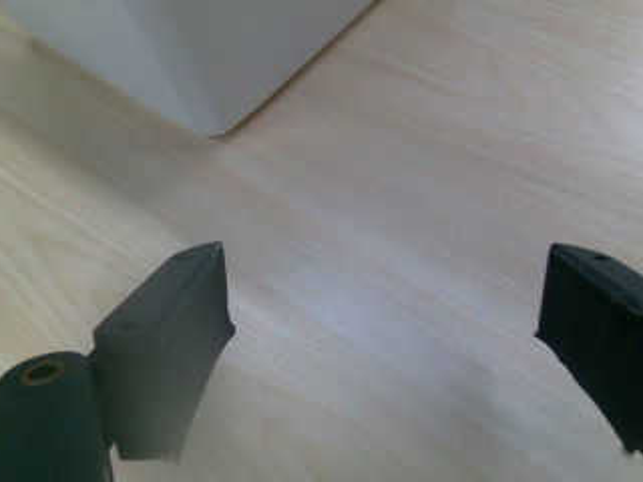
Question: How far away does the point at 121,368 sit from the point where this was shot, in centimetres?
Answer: about 6.7 centimetres

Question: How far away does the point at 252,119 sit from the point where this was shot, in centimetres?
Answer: about 19.5 centimetres

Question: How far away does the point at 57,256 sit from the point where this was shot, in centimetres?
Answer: about 17.2 centimetres

